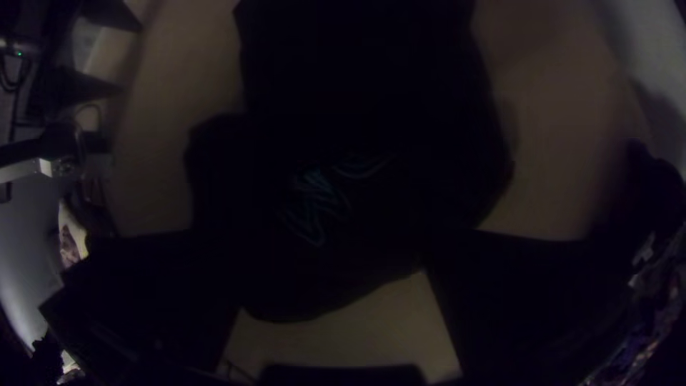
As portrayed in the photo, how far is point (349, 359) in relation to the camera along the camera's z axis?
0.235m

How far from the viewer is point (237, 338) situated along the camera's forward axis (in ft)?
0.848

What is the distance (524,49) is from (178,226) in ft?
1.515

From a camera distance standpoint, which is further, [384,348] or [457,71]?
[384,348]

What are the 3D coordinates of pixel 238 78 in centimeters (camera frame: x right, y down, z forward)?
(-11.3, -9.1, 23.4)

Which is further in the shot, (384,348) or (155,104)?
(155,104)

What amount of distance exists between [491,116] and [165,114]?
1.218ft

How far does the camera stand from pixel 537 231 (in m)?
0.197

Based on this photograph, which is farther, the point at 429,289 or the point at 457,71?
the point at 429,289

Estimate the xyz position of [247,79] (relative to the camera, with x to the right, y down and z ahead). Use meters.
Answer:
(-0.092, -0.081, 0.213)

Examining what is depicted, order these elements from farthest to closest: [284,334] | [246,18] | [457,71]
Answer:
1. [284,334]
2. [246,18]
3. [457,71]

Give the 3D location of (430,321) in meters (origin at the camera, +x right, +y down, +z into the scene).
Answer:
(0.096, 0.174, 0.218)

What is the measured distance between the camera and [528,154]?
19.6 cm

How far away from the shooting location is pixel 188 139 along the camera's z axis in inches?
9.74

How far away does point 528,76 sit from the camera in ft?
0.627

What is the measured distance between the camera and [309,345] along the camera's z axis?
242mm

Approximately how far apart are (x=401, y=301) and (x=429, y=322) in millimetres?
47

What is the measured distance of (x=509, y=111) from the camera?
7.77 inches

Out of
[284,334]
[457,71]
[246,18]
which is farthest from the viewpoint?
[284,334]

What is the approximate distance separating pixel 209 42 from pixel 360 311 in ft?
1.163

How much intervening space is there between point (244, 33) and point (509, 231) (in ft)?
1.121

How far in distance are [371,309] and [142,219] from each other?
34.4 centimetres

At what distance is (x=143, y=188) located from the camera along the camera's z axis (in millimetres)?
267
